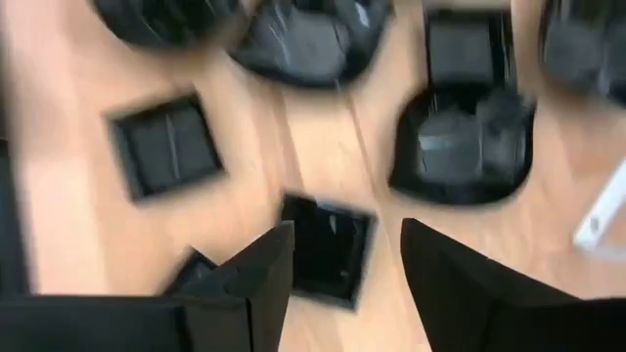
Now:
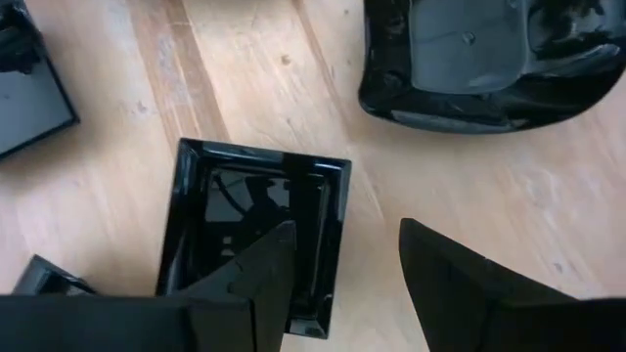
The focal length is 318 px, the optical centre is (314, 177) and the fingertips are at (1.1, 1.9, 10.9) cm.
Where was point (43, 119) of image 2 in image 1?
[199, 165]
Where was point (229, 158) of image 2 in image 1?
[305, 202]
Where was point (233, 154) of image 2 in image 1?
[307, 199]
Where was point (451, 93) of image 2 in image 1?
[436, 184]
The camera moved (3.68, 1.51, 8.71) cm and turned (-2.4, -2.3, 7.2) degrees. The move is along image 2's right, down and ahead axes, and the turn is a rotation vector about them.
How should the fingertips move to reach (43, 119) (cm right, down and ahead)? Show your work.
Same point in image 1: (199, 165)
Lens distortion: small
With the camera's turn undone = (199, 165) rotated by (2.4, 2.3, -7.2) degrees = (212, 165)
Parallax in x = 212 - 43 = 169 px
Pixels from centre = 212 - 314 = -102 px
Depth = (focal length * move right - pixels from centre * move ahead) / parallax = (318 * 3.68 - (-102) * 8.71) / 169 = (1170.24 - (-888.42)) / 169 = 2058.66 / 169 = 12.2 cm
Right of the camera = (x - centre x) * depth / focal length = (43 - 314) * 12.2 / 318 = -10.4 cm
Down from the camera = (y - centre y) * depth / focal length = (119 - 177) * 12.2 / 318 = -2.2 cm
From the fingertips = (right, down, depth) - fingertips = (-10.4, -2.2, 12.2) - (1.1, 1.9, 10.9) = (-11.5, -4.1, 1.3) cm
Between the fingers? no
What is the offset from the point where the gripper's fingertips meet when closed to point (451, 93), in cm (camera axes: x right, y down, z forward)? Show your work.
Same point in image 1: (436, 184)
Lens distortion: small
With the camera's turn undone = (436, 184) rotated by (2.4, 2.3, -7.2) degrees = (450, 154)
Parallax in y = 154 - 93 = 61 px
Pixels from centre = 154 - 177 = -23 px
Depth = (focal length * move down - pixels from centre * move ahead) / parallax = (318 * 1.51 - (-23) * 8.71) / 61 = (480.18 - (-200.33)) / 61 = 680.51 / 61 = 11.2 cm
Right of the camera = (x - centre x) * depth / focal length = (451 - 314) * 11.2 / 318 = 4.8 cm
Down from the camera = (y - centre y) * depth / focal length = (93 - 177) * 11.2 / 318 = -3.0 cm
From the fingertips = (right, down, depth) - fingertips = (4.8, -3.0, 11.2) - (1.1, 1.9, 10.9) = (3.7, -4.9, 0.3) cm
Between the fingers? no
